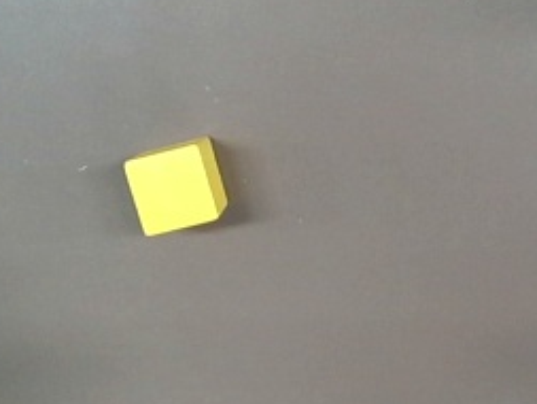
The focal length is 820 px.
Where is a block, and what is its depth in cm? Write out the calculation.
Pixel: (175, 186)
Edge pixels: (131, 201), (221, 176)
Apparent span = √((221 − 131)² + (201 − 176)²) = 93 px
Actual span ≈ 5.9 cm
Distance = focal length × actual span / apparent span = 820 × 5.9 / 93 = 52.0 cm
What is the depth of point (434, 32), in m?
0.537
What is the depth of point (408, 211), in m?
0.566
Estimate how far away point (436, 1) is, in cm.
53.2
